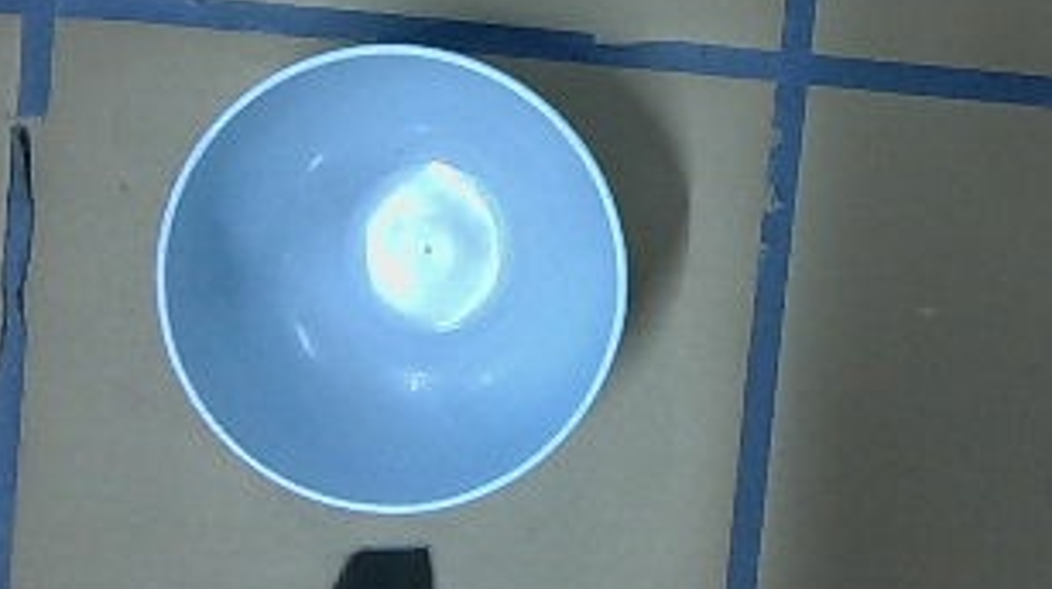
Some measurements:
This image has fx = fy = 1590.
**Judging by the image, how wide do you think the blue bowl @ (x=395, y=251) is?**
Looks like 5.4 inches.

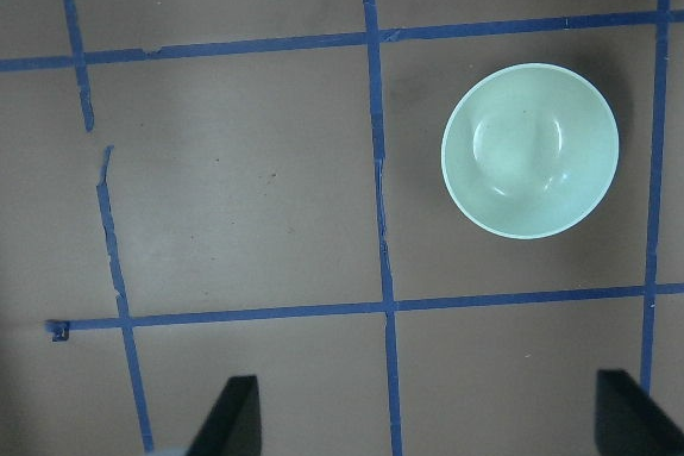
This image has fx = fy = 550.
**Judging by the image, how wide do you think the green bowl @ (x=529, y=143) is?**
Looks like 5.3 inches.

